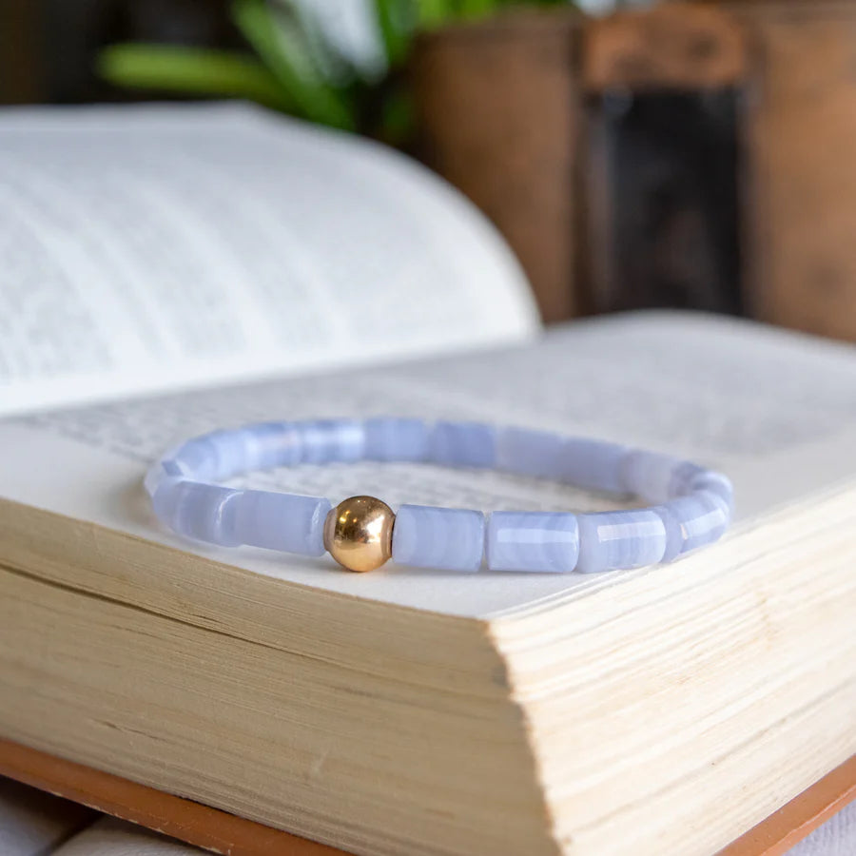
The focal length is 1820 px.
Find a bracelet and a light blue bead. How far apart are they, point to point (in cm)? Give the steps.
Bracelet: pixel (439, 528), depth: about 18.1 cm
Light blue bead: pixel (282, 521), depth: about 18.4 cm
Offset in the image plane: about 1.6 cm
Depth offset = 18.4 - 18.1 = 0.3 cm
Distance = sqrt(offset in the image plane^2 + depth offset^2) = sqrt(1.6^2 + 0.3^2) = 1.6 cm
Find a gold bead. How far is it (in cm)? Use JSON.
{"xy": [359, 533], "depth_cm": 17.9}
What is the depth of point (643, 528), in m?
0.18
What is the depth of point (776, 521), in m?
0.20
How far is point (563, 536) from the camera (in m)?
0.18
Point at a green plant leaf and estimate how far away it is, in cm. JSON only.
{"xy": [190, 71], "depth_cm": 48.3}
